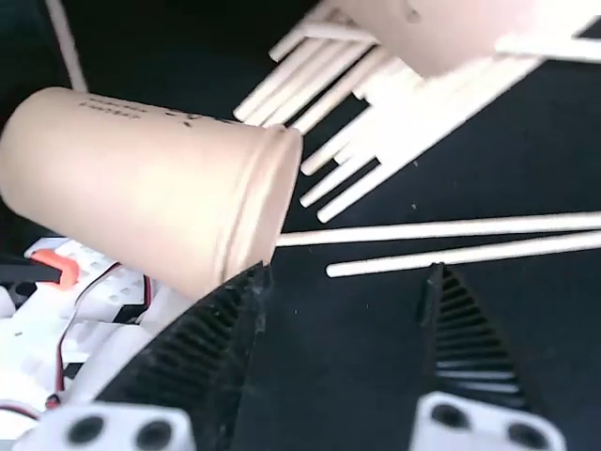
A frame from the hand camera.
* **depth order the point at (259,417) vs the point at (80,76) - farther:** The point at (259,417)
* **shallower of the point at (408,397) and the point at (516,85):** The point at (516,85)
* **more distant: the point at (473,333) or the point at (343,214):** The point at (343,214)
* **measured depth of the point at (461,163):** 0.19 m
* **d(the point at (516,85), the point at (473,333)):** 0.12 m
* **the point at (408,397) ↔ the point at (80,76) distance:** 0.25 m
